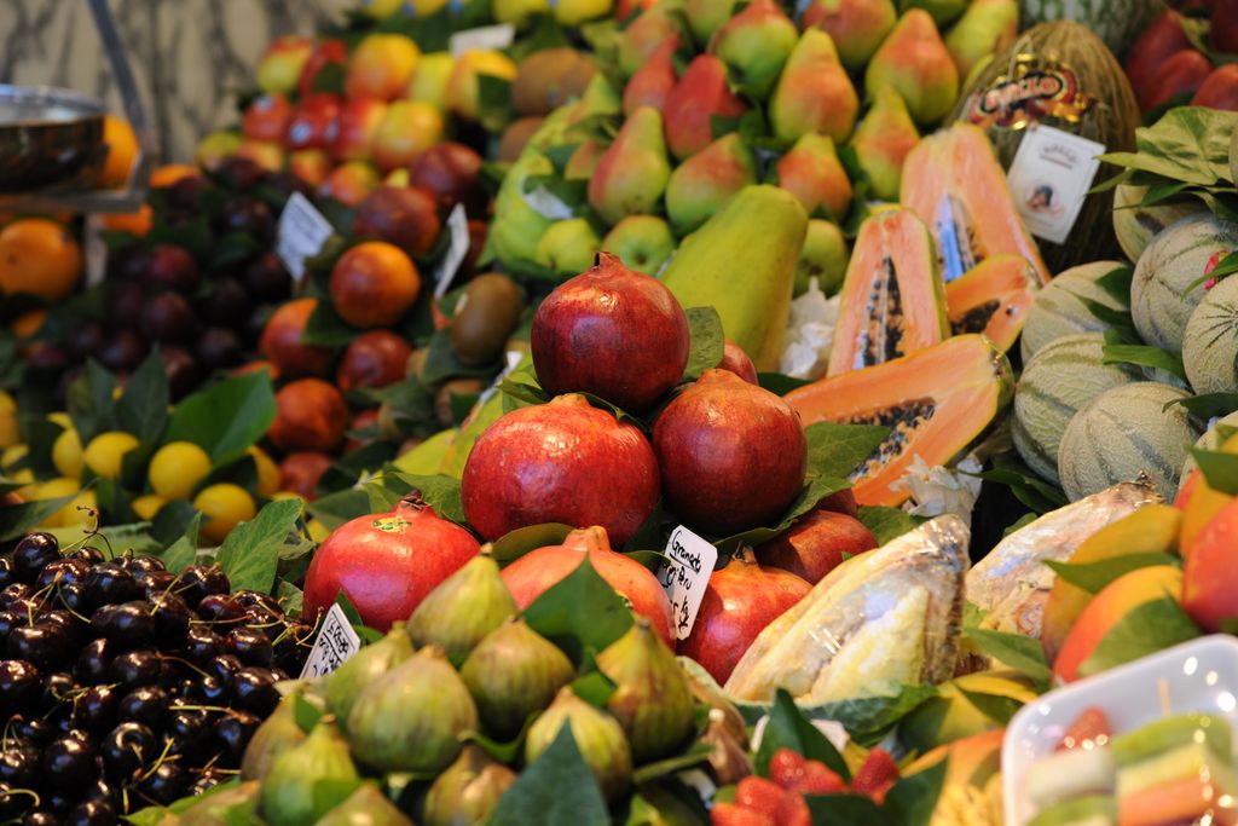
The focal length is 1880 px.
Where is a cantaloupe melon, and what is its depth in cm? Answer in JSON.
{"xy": [1060, 396], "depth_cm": 120.5}
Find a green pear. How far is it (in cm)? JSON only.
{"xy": [631, 168], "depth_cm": 156.9}
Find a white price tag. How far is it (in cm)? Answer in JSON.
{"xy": [1052, 179], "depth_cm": 143.4}
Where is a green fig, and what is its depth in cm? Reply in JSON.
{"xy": [648, 692], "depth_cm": 81.2}
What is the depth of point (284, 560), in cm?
115.7
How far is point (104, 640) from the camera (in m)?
0.990
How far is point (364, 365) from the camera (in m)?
1.796
